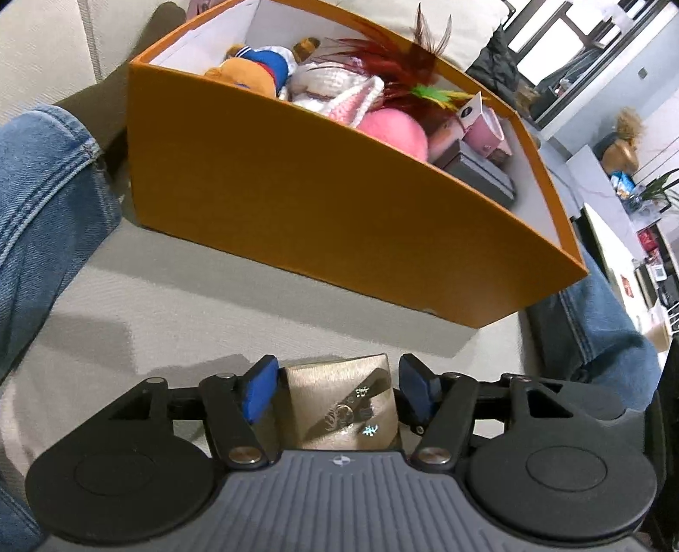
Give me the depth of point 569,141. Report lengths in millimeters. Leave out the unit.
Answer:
2187
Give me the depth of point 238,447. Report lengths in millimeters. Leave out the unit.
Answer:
61
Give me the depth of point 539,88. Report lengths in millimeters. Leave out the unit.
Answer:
2588
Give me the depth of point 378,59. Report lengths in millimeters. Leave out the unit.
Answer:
244
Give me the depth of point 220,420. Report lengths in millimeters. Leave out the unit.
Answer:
71
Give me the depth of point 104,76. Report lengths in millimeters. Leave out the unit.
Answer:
234
